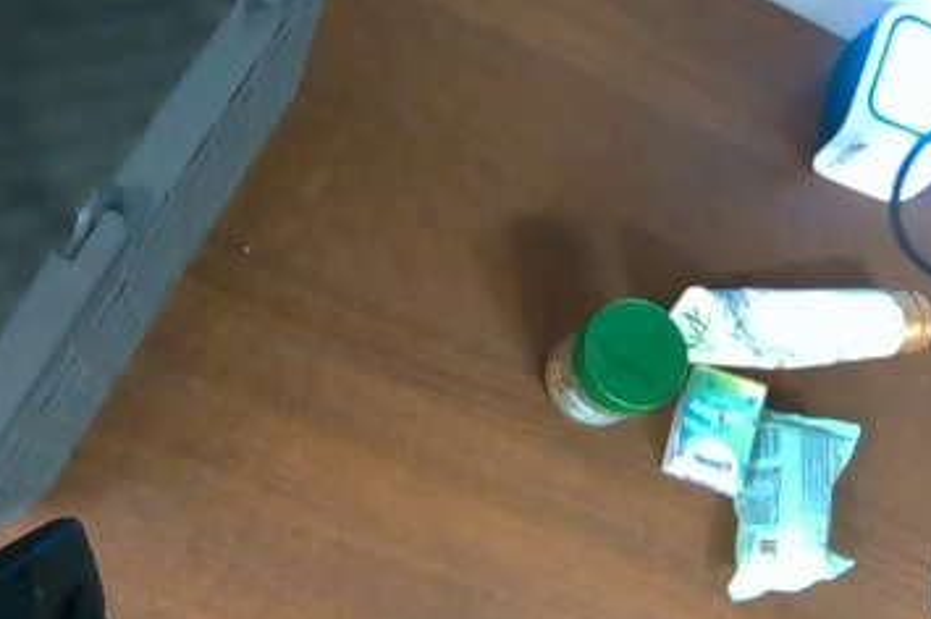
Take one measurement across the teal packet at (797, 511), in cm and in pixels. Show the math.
Real size ~ 11.0 cm
Endpoints: (790, 591), (806, 418)
Apparent size = sqrt((806 - 790)**2 + (591 - 418)**2) = 174 px
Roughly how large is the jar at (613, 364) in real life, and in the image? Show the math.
Real size ~ 9.2 cm
Endpoints: (551, 396), (678, 333)
Apparent size = sqrt((678 - 551)**2 + (396 - 333)**2) = 142 px
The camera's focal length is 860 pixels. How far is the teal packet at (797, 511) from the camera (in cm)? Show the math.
Depth = focal length * real size / apparent size = 860 * 11.0 / 174 = 54.4 cm
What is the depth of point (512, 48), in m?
0.646
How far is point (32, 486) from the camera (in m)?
0.419
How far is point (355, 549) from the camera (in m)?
0.508
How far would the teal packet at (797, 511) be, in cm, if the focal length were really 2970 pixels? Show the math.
Depth = focal length * real size / apparent size = 2970 * 11.0 / 174 = 187.8 cm
